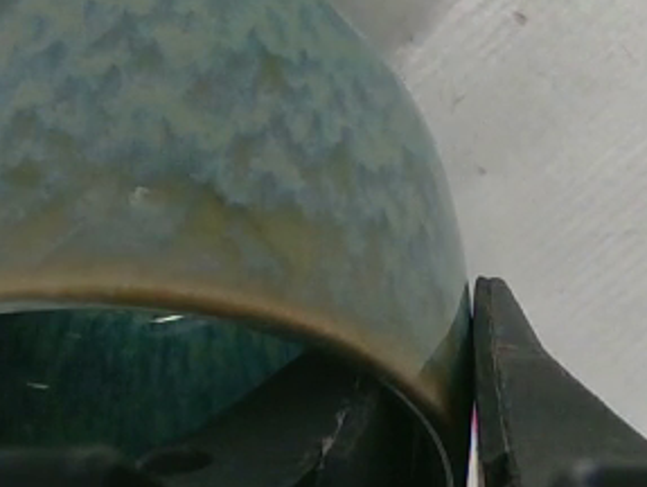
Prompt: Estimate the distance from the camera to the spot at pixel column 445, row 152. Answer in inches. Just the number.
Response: 8.2

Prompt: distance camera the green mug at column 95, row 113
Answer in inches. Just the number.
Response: 3.8

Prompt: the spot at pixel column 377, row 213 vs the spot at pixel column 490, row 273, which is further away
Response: spot at pixel column 490, row 273

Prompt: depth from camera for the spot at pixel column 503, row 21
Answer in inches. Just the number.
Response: 7.4

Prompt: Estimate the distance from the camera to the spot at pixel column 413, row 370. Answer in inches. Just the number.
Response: 4.1

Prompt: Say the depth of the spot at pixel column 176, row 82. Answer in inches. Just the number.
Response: 3.9

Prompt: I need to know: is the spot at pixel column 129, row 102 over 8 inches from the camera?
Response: No

